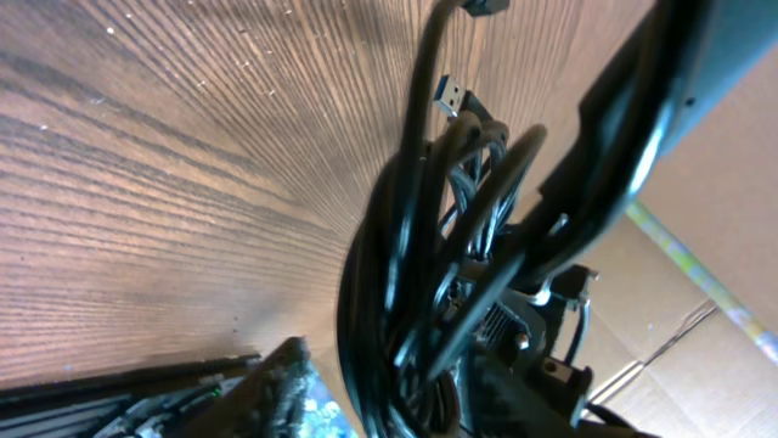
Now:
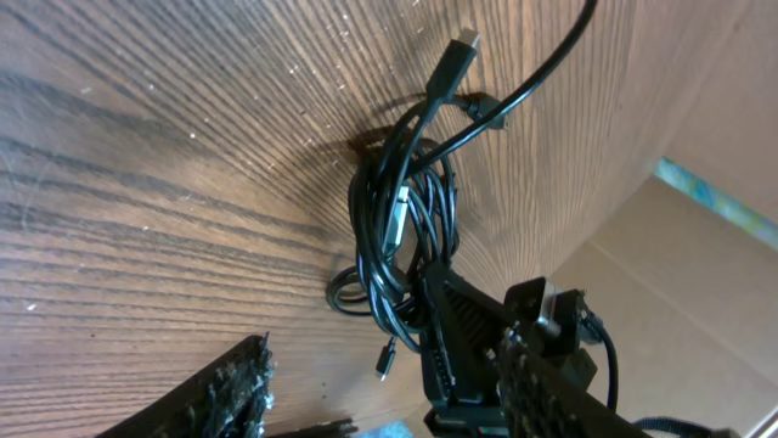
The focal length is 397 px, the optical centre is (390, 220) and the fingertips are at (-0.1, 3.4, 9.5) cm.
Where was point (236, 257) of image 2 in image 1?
[152, 176]
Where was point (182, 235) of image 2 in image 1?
[90, 143]
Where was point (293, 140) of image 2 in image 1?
[229, 59]
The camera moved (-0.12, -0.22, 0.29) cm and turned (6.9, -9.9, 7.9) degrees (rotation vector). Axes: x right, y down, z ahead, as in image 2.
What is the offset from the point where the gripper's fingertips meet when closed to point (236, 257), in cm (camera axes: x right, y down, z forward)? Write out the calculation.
Same point in image 1: (152, 176)
Lens distortion: small
Without the rotation = (152, 176) rotated by (-6.9, 9.9, -7.9) degrees = (237, 251)
Shift in y = 251 - 257 = -6 px, too small to triangulate
Depth by eye ≈ 18.9 cm
Right of the camera = (x - centre x) × depth / focal length = (236 - 390) × 18.9 / 397 = -7.3 cm
Down from the camera = (y - centre y) × depth / focal length = (257 - 220) × 18.9 / 397 = 1.8 cm
From the fingertips = (right, down, depth) - fingertips = (-7.3, 1.8, 18.9) - (-0.1, 3.4, 9.5) = (-7.2, -1.6, 9.4) cm
Between the fingers? no
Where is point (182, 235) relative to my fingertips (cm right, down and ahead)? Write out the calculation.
Same point in image 1: (90, 143)
Lens distortion: small
Without the rotation = (90, 143) rotated by (-6.9, 9.9, -7.9) degrees = (185, 230)
Shift in y = 230 - 235 = -5 px, too small to triangulate
Depth by eye ≈ 16.0 cm
Right of the camera = (x - centre x) × depth / focal length = (182 - 390) × 16.0 / 397 = -8.4 cm
Down from the camera = (y - centre y) × depth / focal length = (235 - 220) × 16.0 / 397 = 0.6 cm
From the fingertips = (right, down, depth) - fingertips = (-8.4, 0.6, 16.0) - (-0.1, 3.4, 9.5) = (-8.3, -2.8, 6.5) cm
Between the fingers? no
